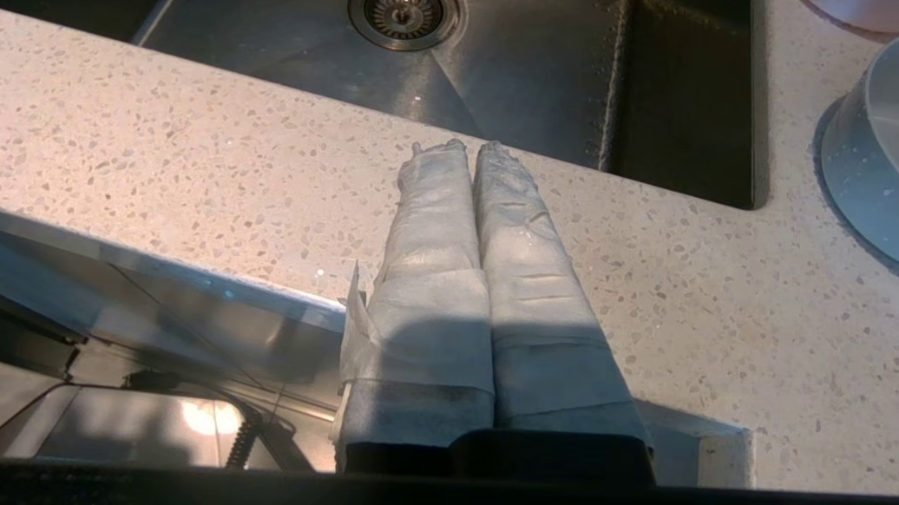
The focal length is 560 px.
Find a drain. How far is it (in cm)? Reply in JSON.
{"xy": [401, 3], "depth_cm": 60.3}
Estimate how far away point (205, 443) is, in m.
0.737
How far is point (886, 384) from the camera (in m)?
0.228
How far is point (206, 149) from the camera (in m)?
0.258
